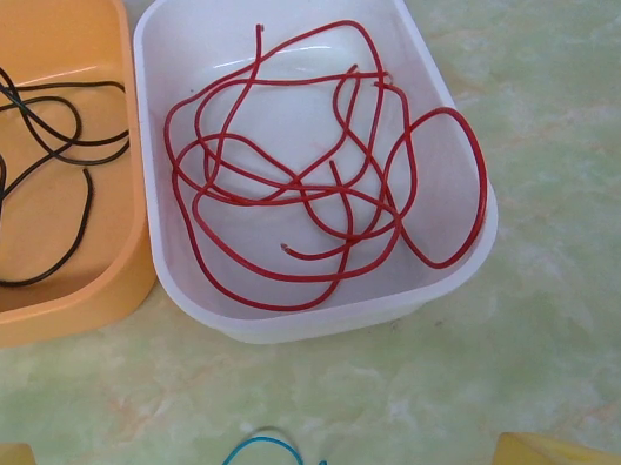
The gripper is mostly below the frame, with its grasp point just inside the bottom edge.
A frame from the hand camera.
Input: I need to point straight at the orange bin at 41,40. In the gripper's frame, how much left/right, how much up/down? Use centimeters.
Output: left 15.9 cm, then up 9.5 cm
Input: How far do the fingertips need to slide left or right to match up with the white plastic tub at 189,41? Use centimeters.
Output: left 4.7 cm
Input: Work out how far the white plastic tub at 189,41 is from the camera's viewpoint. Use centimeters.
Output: 31.6 cm
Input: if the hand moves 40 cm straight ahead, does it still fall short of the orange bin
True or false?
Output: false
